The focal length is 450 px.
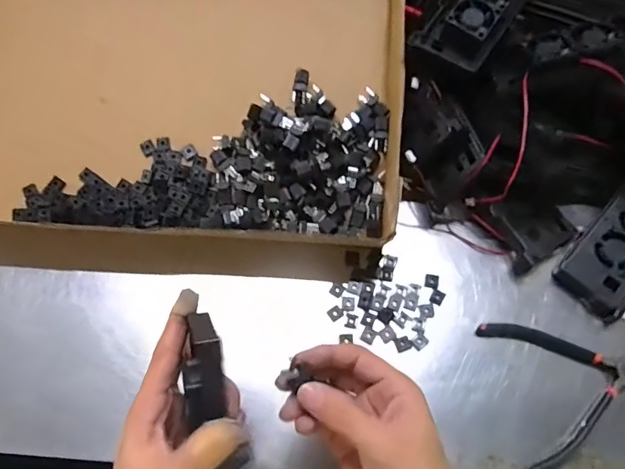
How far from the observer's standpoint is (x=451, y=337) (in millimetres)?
401

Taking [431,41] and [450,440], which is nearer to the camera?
[450,440]

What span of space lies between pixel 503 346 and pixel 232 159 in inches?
12.17

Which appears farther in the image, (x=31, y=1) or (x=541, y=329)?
(x=31, y=1)

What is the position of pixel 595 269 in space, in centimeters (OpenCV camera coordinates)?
(26.0, 3.4, 41.7)

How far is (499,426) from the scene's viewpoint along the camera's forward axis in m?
0.363

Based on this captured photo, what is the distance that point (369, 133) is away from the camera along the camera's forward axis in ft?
1.500

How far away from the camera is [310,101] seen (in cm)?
46.5

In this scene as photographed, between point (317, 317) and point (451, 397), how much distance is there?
0.135 metres

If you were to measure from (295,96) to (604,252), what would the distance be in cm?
32.8

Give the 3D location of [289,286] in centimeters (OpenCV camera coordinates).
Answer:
(-2.2, 5.1, 43.2)

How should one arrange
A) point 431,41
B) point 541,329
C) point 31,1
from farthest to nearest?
point 31,1 → point 431,41 → point 541,329

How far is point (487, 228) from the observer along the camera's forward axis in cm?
45.3

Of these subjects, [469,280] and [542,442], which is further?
[469,280]

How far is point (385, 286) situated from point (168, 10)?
1.323 ft

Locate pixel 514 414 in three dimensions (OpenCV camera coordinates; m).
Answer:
(0.171, 0.152, 0.370)

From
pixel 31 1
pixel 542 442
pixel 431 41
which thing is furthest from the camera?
pixel 31 1

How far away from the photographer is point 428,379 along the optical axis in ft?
1.258

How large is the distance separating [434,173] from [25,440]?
44.3 centimetres

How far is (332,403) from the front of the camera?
26.5cm

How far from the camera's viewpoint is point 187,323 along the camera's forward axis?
29.6cm

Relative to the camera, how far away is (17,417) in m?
0.389

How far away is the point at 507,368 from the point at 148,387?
299 mm
